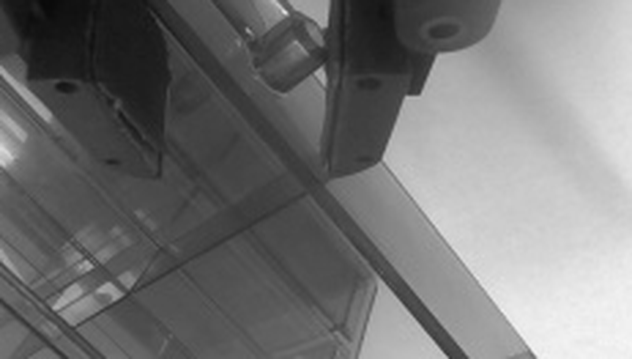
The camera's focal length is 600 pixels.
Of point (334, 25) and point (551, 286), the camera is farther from point (551, 286).
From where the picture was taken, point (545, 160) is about 19.3cm away.
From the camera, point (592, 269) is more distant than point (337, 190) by 11.4cm.
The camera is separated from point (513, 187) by 20.2cm.
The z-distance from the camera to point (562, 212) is 20.2cm.
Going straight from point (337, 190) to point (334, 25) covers 3.0cm.
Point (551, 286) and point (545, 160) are 5.4cm apart.
